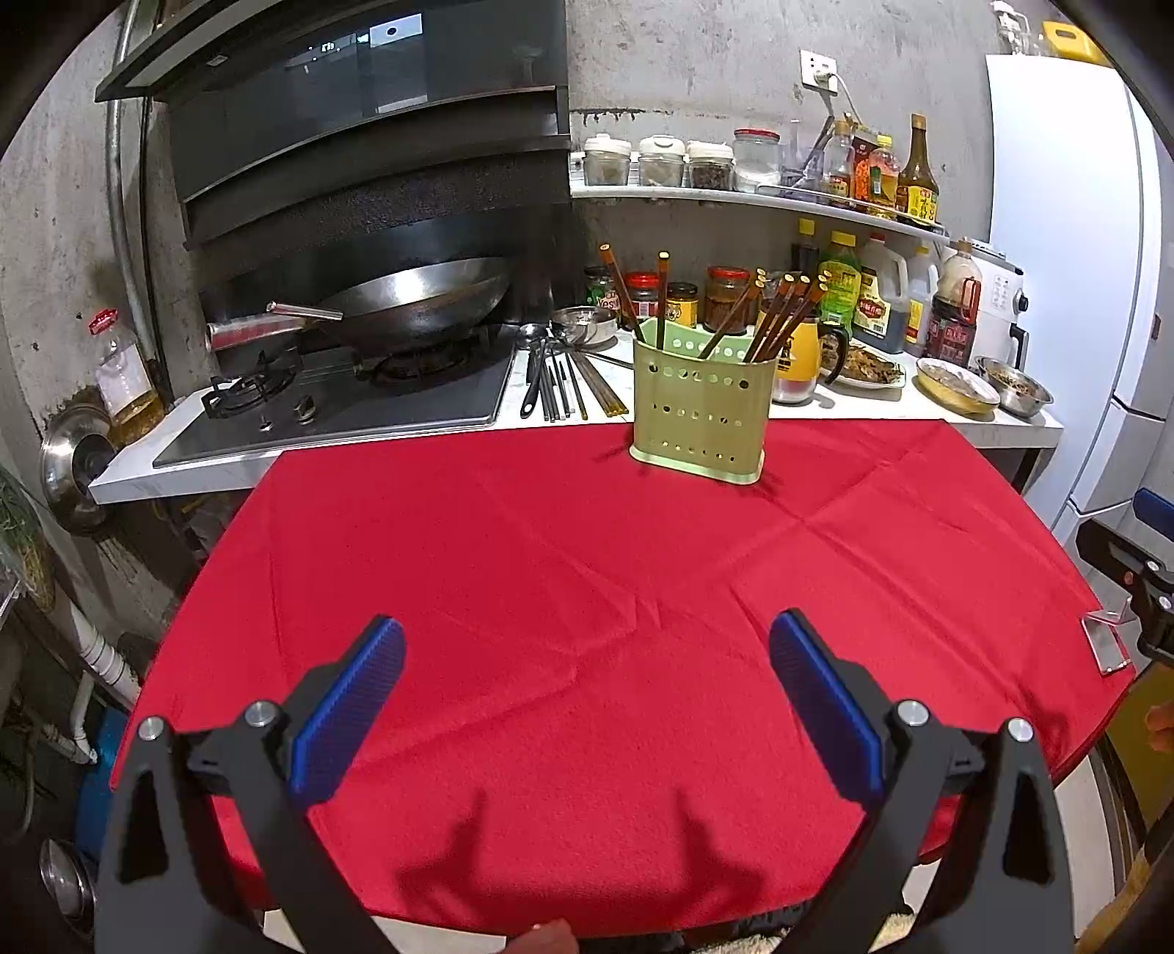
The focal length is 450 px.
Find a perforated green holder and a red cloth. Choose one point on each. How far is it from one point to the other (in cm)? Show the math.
Perforated green holder: pixel (698, 412), depth ≈ 41.6 cm
Red cloth: pixel (588, 746), depth ≈ 24.3 cm
Offset across the image ≈ 25.3 cm
Depth offset = 41.6 − 24.3 = 17.3 cm
Distance = √(offset across the image² + depth offset²) = √(25.3² + 17.3²) = 30.6 cm
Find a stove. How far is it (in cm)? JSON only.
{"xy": [323, 395], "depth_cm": 66.3}
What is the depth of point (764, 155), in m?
0.591
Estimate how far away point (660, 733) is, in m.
0.248
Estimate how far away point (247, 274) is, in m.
0.723
